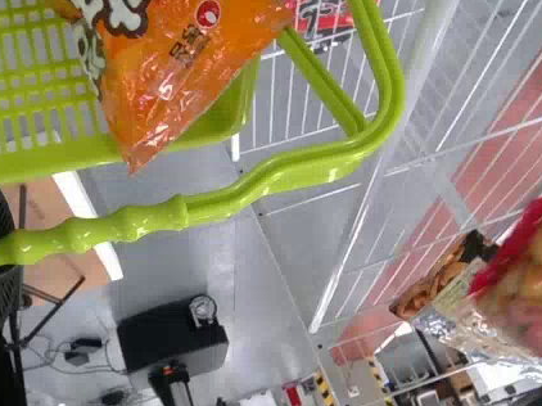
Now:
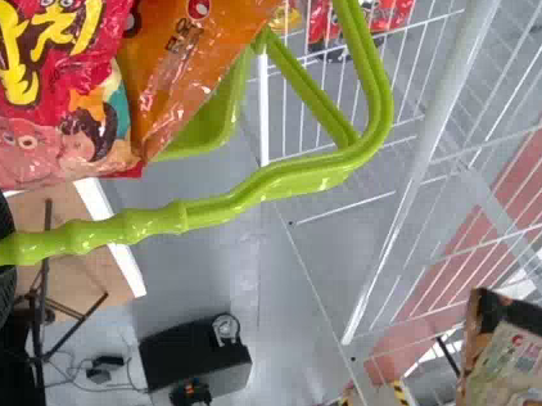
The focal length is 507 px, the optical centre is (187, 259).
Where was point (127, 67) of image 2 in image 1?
moved
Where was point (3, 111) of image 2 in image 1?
moved
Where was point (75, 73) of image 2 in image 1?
moved
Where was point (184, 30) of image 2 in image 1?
moved
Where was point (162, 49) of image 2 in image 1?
moved
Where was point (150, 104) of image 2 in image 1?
moved
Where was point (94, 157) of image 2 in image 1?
moved
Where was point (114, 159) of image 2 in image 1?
moved
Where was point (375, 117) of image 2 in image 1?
moved
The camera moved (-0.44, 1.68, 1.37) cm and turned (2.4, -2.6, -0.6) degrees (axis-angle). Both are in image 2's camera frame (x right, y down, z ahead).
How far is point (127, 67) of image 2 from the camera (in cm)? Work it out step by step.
In image 1: it moved, so can't triangulate
Depth by eye ≈ 28.0 cm
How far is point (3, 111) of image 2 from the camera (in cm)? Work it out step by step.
In image 1: it moved, so can't triangulate
Depth by eye ≈ 26.0 cm
